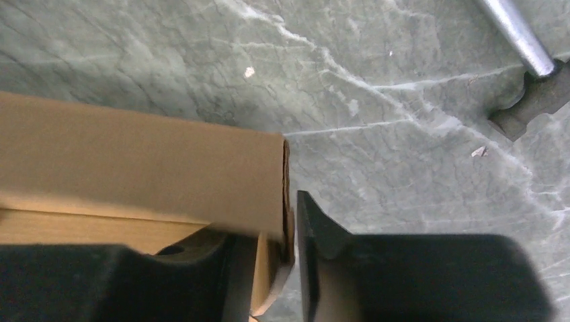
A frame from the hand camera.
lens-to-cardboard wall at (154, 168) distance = 10.3 cm
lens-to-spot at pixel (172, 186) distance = 10.0 cm
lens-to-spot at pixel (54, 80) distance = 12.7 cm
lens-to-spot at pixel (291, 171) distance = 16.7 cm
